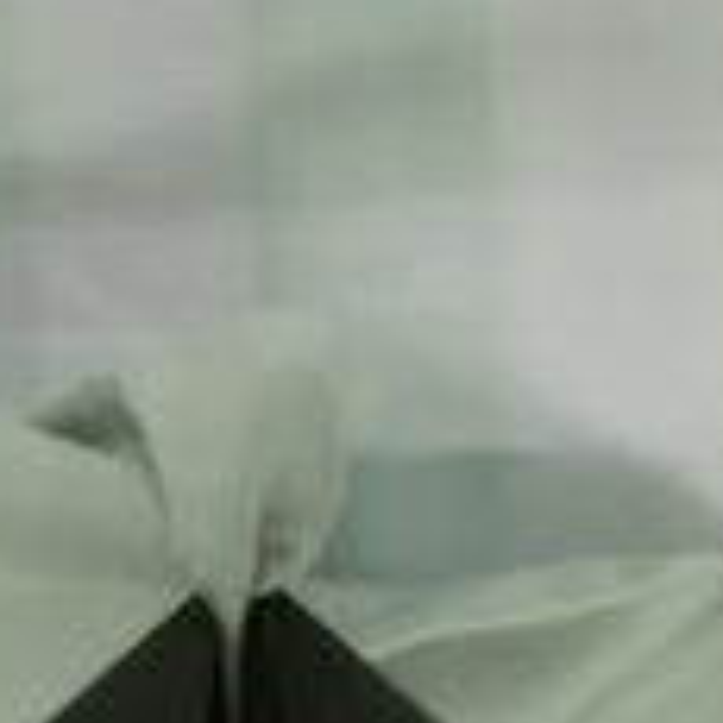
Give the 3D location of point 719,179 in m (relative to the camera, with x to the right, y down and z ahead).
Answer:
(0.050, -0.025, 0.206)

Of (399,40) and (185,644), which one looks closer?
(185,644)

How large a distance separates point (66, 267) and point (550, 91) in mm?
85

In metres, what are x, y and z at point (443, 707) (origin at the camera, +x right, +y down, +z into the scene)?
(0.012, 0.053, 0.223)

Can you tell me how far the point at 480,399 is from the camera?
0.223m

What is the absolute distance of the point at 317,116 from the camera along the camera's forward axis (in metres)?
0.221

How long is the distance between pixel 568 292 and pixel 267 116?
5.3 cm

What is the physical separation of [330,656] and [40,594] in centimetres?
8.6

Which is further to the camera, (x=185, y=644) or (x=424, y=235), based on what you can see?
(x=424, y=235)

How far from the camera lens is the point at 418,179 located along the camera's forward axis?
21.8 centimetres

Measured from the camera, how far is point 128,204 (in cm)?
23.3

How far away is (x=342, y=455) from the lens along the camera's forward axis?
230 millimetres

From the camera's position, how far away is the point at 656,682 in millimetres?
218

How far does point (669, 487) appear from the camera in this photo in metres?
0.217

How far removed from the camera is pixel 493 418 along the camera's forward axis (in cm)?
22.3

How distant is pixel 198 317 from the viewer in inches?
9.21

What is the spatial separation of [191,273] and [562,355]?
0.200ft

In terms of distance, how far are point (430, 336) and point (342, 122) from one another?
0.035 metres

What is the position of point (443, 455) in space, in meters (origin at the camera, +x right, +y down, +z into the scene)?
(0.013, 0.015, 0.226)
